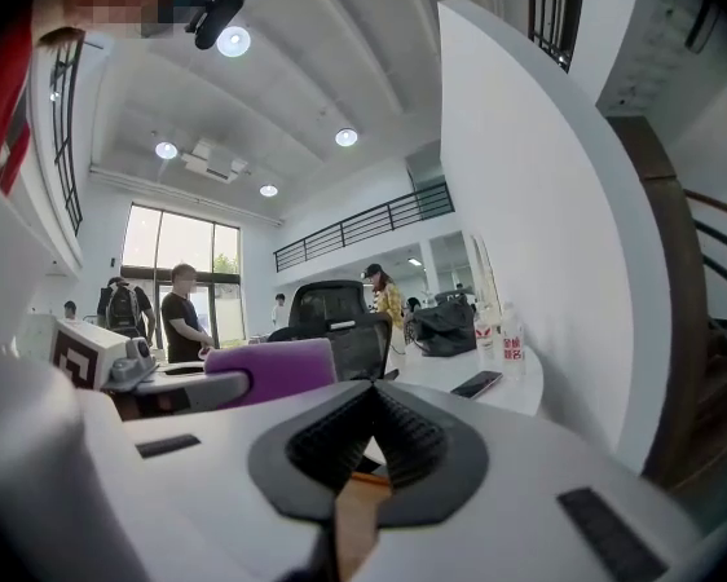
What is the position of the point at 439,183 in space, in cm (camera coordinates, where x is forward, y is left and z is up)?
(361.6, -157.5, 228.8)

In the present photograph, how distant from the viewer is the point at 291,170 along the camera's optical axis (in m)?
4.68

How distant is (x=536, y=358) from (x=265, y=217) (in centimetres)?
667.5

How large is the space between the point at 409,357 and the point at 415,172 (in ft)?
15.27

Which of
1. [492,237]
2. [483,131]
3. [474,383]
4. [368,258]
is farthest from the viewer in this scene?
[368,258]

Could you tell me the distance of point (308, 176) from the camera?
5.12 m

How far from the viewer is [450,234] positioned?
3574 mm

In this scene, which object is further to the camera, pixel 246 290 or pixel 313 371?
pixel 246 290

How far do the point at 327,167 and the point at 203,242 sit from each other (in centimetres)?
388.8

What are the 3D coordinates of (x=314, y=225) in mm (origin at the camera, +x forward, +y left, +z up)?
(5304, 1384, 1843)

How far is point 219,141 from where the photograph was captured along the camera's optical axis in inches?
122.90

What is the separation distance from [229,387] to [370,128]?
5.48 m

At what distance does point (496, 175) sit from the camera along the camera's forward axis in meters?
0.67

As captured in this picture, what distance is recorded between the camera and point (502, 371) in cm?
44.6

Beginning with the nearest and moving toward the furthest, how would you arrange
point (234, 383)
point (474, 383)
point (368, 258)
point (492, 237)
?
point (234, 383)
point (474, 383)
point (492, 237)
point (368, 258)

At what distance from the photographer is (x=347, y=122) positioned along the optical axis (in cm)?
355.2

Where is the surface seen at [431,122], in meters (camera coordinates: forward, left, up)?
(3.464, -1.505, 3.886)

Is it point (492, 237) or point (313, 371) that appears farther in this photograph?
point (492, 237)

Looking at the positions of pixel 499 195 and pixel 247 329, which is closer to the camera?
pixel 499 195

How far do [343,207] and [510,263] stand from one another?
4.64 m

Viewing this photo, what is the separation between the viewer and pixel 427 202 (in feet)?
12.50

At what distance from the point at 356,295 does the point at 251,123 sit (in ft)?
15.86

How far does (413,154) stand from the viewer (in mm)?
4008
